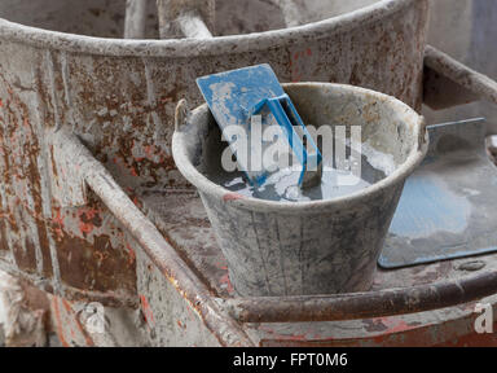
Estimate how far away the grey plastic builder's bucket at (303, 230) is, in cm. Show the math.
Edges: (171, 153), (426, 153)
Actual span: about 32.0 cm
Span in pixels = 426 - 171 = 255 px
Focal length: about 1450 px
Depth = focal length * actual span / span in pixels = 1450 * 32.0 / 255 = 182.0 cm
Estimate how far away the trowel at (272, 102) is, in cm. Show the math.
Edges: (239, 68), (303, 188)
Actual span: about 17.7 cm
Span in pixels = sqrt((303 - 239)^2 + (188 - 68)^2) = 136 px
Depth = focal length * actual span / span in pixels = 1450 * 17.7 / 136 = 188.7 cm
